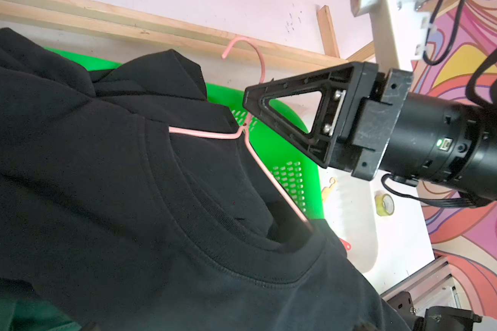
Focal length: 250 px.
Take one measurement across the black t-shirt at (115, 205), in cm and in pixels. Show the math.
Real size ≈ 21.2 cm
Opposite edges: (62, 310), (189, 60)
Size in the image = √((189 − 62)² + (310 − 60)²) = 280 px
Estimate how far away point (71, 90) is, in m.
0.17
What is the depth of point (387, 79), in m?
0.16
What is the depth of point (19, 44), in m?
0.18
